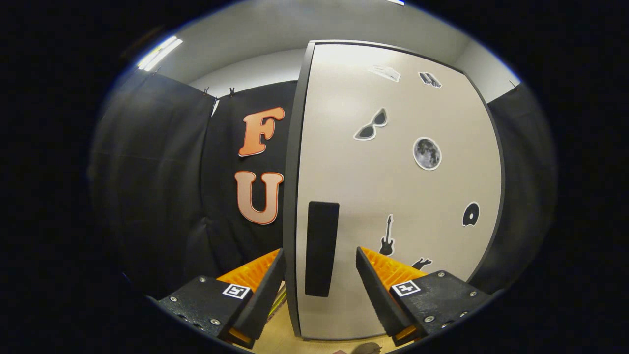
spatial distance the moon at x=426, y=153 to the guitar at x=386, y=237 = 12.7 cm
the guitar at x=386, y=237 camera depth = 16.7 cm
nearer item, the spot at pixel x=427, y=104 vs the spot at pixel x=228, y=171 = The spot at pixel x=427, y=104
